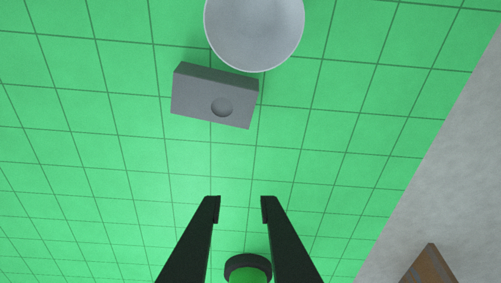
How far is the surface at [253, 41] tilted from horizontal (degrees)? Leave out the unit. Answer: 54
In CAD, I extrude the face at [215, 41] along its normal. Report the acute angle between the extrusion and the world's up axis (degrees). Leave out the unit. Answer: 72
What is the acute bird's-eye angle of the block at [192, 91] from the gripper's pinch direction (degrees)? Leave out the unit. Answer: 12
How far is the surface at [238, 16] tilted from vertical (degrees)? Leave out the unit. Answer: 90
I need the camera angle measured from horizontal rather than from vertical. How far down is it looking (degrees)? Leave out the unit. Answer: 56
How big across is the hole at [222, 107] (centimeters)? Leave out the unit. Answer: 2.3
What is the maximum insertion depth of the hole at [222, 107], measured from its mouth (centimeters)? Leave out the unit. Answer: 0.3
